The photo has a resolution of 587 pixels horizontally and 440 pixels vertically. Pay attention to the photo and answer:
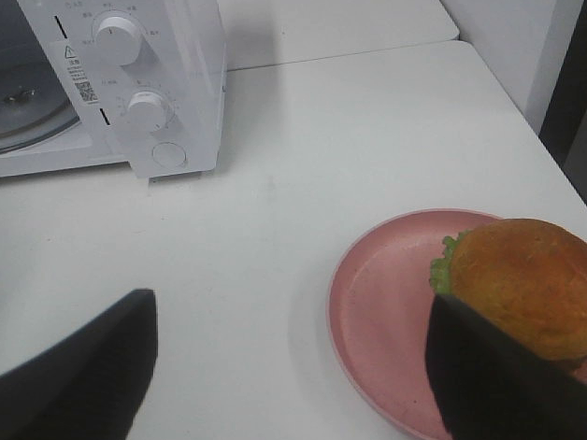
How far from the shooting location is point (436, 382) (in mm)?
117

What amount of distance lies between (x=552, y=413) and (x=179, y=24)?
43.3 cm

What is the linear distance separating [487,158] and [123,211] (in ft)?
1.30

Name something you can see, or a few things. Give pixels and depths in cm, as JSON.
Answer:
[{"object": "burger", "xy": [529, 281], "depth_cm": 27.2}, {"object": "pink round plate", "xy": [389, 305], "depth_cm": 39.0}]

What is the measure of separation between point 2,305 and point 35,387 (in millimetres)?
454

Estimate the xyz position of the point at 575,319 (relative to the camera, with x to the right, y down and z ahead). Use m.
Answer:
(0.153, 0.054, 0.258)

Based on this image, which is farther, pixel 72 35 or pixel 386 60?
pixel 386 60

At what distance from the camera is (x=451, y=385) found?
4.25 inches

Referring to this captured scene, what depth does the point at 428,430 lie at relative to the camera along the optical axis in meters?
0.33

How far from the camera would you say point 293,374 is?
37.0 centimetres

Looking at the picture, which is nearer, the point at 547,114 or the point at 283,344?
the point at 283,344

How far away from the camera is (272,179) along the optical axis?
51.8 centimetres

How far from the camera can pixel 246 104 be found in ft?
2.02

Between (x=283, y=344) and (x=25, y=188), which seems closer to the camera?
(x=283, y=344)

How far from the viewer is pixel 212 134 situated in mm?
503

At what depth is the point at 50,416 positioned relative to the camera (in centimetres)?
6.8

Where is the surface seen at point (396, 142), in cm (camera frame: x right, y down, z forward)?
(11.8, -8.9, 53.1)

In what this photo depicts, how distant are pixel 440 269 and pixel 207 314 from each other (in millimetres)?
203
